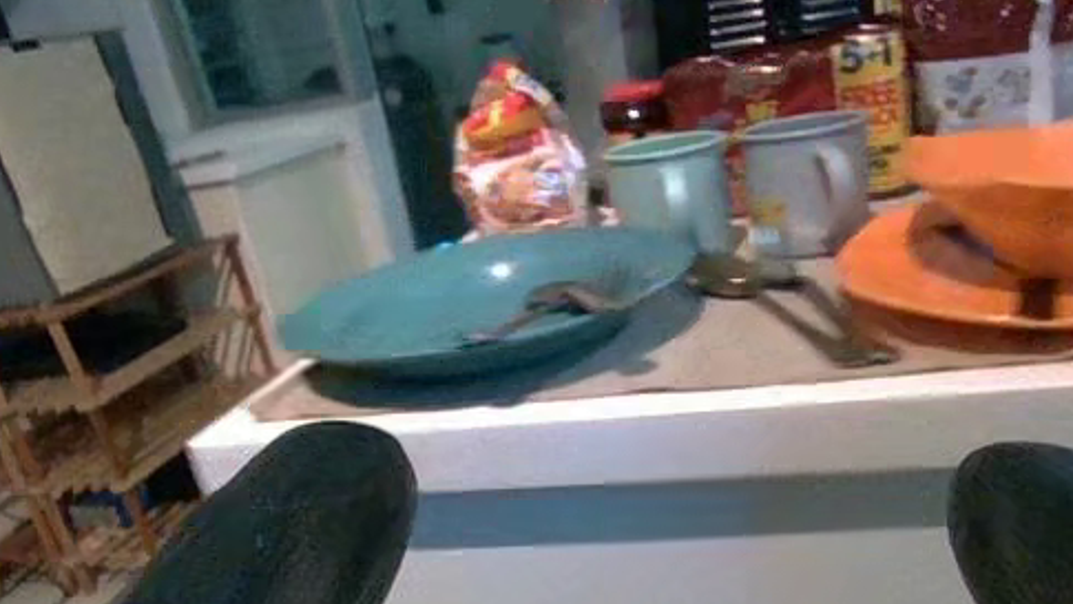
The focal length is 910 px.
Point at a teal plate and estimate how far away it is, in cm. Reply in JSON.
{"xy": [483, 297], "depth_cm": 60.2}
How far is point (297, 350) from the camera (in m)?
0.477
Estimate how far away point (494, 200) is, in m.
0.744
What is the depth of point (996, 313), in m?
0.414
